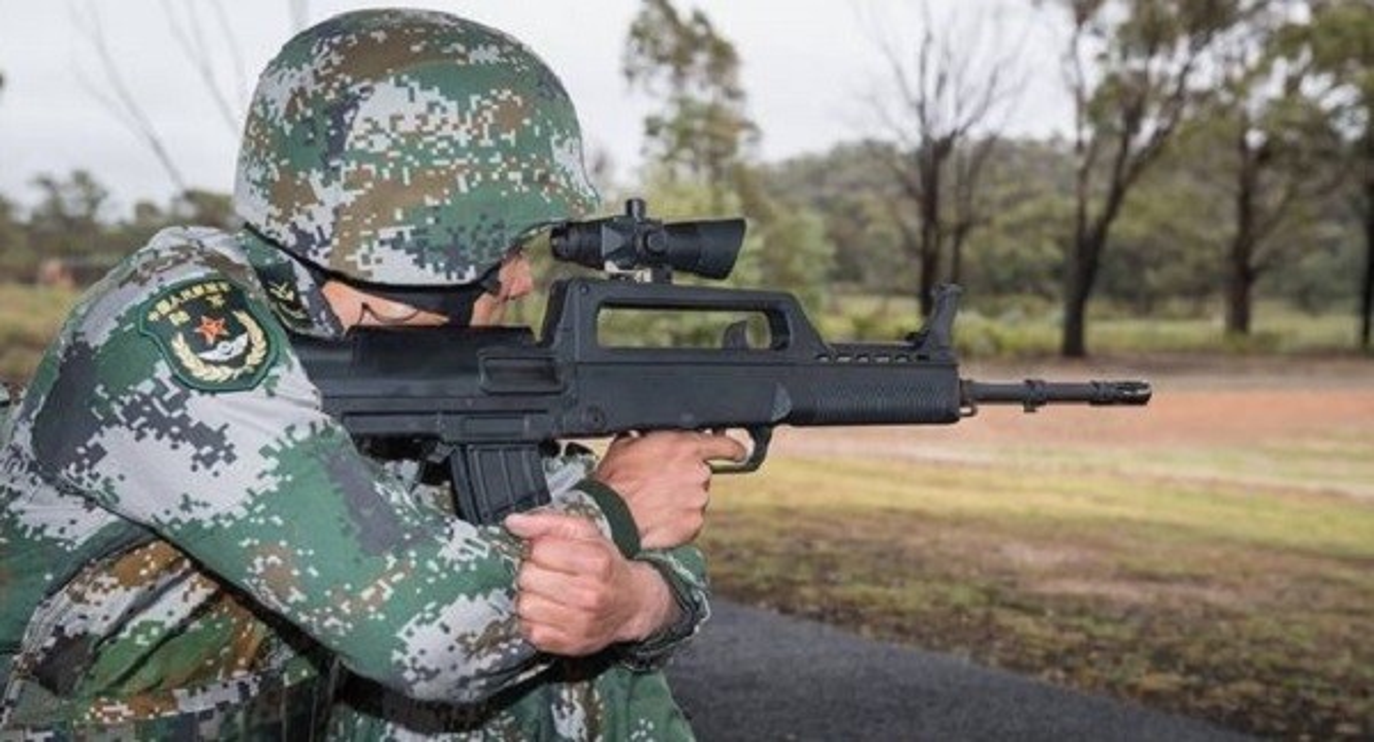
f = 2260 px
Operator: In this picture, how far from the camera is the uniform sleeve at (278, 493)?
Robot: approx. 1.50 m
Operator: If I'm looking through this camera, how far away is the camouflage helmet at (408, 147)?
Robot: approx. 1.73 m
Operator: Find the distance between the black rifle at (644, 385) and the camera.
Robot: approx. 1.87 m
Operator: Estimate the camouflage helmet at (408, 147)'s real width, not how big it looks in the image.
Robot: approx. 0.26 m
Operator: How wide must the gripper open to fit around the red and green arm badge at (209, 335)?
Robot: approx. 0.09 m
